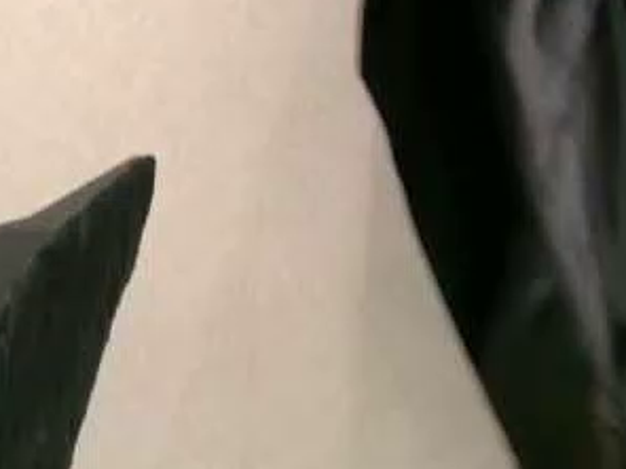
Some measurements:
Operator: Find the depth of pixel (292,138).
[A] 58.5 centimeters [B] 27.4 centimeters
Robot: [B]
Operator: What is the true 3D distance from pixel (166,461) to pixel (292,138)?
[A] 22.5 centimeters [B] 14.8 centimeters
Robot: [B]
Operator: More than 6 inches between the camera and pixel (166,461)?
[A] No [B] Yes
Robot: [B]
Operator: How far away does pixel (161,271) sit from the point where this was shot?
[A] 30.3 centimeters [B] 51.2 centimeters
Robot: [A]
